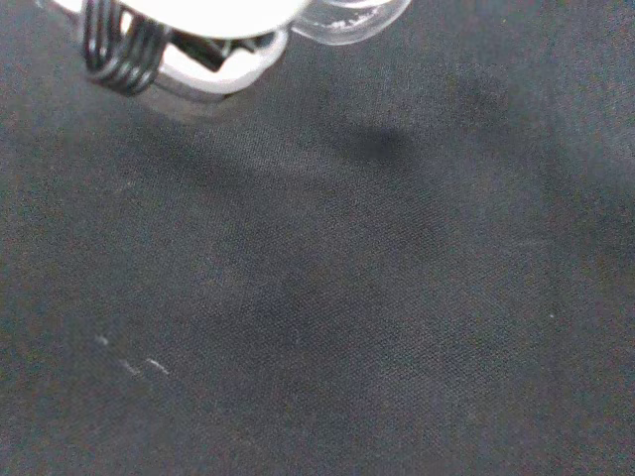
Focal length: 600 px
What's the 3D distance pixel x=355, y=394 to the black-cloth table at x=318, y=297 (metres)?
around 0.026 m
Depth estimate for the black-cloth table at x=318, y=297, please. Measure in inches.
around 6.3 in
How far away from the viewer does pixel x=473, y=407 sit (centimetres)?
around 15.1 cm
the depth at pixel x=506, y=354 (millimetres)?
around 157 mm
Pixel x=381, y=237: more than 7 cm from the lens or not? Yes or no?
yes
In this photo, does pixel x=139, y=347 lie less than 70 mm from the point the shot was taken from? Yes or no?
no
